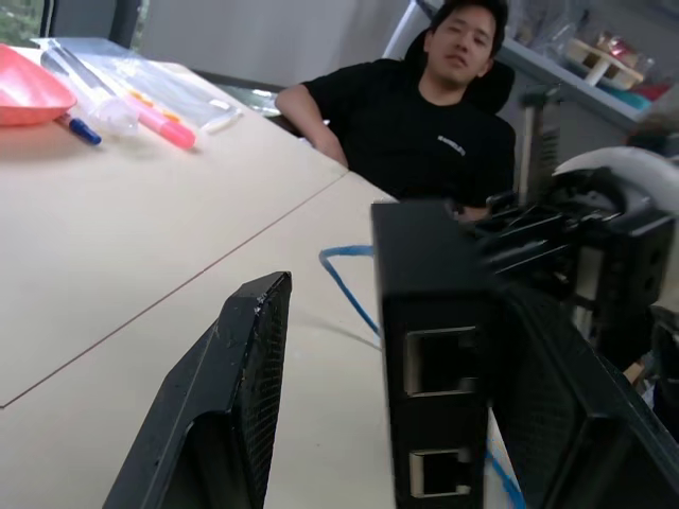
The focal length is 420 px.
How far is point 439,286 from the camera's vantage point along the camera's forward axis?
2.74 inches

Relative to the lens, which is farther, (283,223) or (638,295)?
(283,223)

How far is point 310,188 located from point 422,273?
20.28 inches

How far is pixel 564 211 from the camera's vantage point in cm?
13.3

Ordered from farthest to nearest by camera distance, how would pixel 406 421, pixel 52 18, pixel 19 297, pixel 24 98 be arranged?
pixel 52 18 → pixel 24 98 → pixel 19 297 → pixel 406 421

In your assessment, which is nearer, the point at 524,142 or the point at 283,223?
the point at 524,142

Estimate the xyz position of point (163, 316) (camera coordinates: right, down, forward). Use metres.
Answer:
(-0.117, 0.040, 0.278)

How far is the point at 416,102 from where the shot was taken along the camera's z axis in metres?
1.047

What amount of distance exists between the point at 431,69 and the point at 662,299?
40.13 inches

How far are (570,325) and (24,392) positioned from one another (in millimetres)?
239

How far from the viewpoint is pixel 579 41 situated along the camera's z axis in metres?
1.346

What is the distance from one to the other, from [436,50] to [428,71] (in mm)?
53

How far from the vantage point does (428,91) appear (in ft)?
3.458

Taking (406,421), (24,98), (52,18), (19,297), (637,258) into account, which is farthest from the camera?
(52,18)

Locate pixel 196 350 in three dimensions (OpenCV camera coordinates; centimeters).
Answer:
(-2.3, 1.5, 6.8)

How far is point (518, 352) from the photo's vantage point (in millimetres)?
71

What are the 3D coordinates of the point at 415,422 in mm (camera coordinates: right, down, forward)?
(14, 30, 76)

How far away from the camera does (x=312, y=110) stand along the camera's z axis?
0.989 meters

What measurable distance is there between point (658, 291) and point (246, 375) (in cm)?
13.4

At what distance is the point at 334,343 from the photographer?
13.05 inches

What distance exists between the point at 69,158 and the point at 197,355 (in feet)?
1.283

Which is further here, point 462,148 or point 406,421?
point 462,148

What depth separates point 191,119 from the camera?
1.865ft
